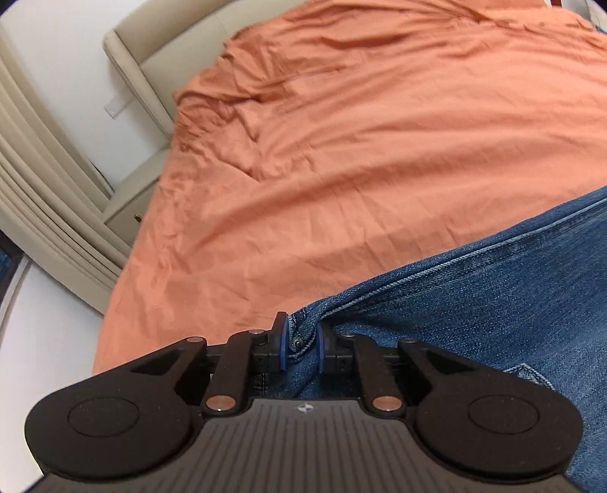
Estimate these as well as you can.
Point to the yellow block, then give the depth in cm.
yellow block not found
depth of the orange bed sheet @ (379, 133)
Report lengths in cm. No need to be exact. Digits only.
33
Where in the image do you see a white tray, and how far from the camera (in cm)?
no white tray in this image
beige headboard visible?
yes
